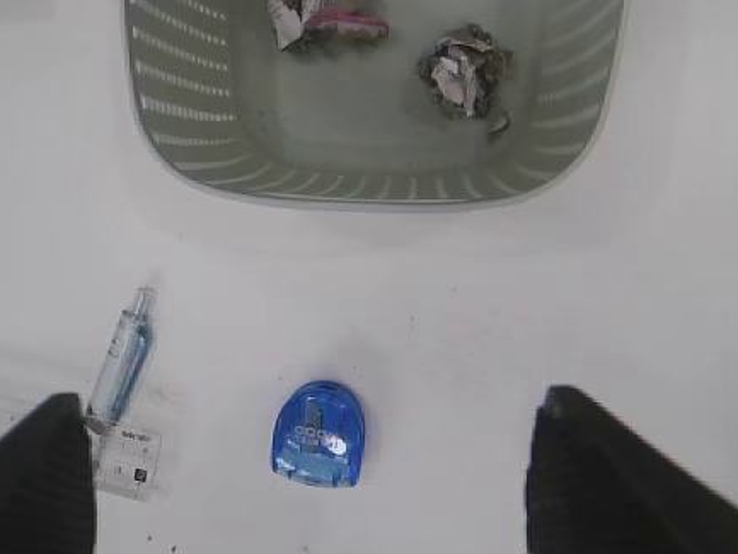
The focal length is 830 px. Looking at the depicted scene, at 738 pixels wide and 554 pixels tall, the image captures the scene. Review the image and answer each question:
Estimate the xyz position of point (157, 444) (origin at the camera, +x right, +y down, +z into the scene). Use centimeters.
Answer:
(-9.1, 7.2, 36.1)

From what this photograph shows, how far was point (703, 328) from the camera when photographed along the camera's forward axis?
0.338m

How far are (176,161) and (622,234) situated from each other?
17.9 cm

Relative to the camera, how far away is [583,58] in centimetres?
28.5

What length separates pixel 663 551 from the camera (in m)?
0.083

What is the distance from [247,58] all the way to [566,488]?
0.276 m

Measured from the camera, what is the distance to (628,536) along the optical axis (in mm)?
91

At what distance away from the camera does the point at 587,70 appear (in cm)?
27.7

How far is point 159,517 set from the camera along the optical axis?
0.363m

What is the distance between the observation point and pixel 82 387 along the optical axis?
363 millimetres

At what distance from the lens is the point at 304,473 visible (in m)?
0.338

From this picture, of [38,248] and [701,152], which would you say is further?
[38,248]

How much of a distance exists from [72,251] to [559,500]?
29.7cm

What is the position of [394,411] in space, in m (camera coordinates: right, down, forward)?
(0.010, 0.056, 0.351)

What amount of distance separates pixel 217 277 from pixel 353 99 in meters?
0.095

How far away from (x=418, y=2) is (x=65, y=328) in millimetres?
205

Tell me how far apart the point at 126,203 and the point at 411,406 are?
0.149m

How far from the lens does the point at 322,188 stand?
0.299 metres

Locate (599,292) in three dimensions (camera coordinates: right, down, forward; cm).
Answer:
(9.1, 0.6, 34.1)

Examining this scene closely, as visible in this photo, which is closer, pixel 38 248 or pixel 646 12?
pixel 646 12
